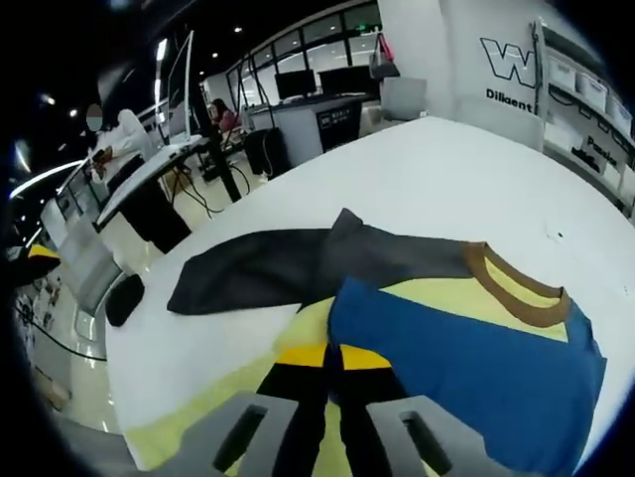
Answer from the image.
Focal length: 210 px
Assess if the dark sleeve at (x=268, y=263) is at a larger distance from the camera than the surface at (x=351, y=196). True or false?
false
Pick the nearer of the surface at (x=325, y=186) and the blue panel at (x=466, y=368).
blue panel at (x=466, y=368)
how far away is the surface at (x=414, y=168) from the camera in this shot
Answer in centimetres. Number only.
33
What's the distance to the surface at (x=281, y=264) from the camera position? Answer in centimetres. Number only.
20
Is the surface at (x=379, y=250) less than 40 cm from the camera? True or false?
true
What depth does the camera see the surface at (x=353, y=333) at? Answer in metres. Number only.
0.13
